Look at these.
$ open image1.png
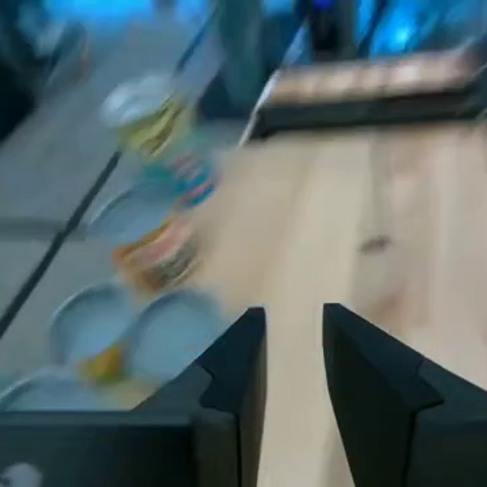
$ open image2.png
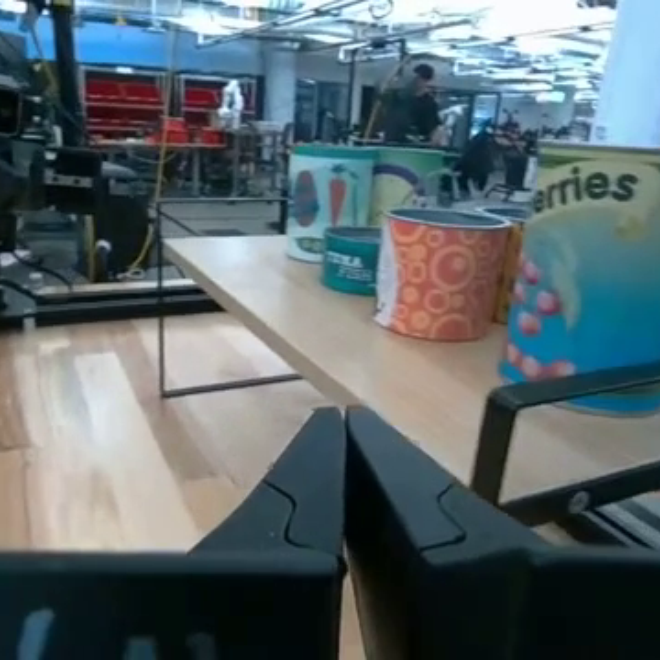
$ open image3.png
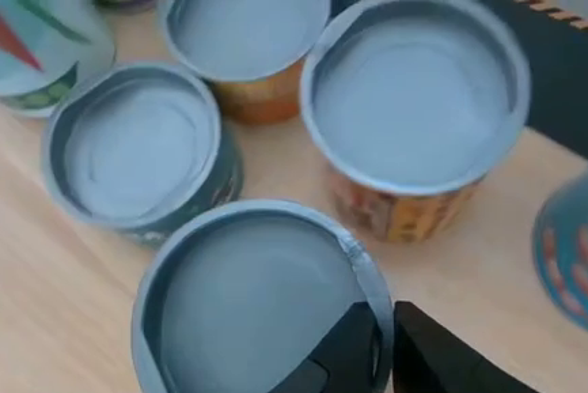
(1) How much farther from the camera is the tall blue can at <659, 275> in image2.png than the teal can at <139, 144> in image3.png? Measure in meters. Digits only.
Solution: 0.058
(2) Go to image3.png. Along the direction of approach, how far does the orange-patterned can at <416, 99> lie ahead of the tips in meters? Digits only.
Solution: 0.037
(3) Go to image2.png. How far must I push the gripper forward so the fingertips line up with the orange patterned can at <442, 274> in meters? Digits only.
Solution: 0.190
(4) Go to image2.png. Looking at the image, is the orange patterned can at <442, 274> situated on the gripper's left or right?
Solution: right
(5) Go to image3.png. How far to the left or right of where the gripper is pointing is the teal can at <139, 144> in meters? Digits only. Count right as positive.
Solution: -0.084
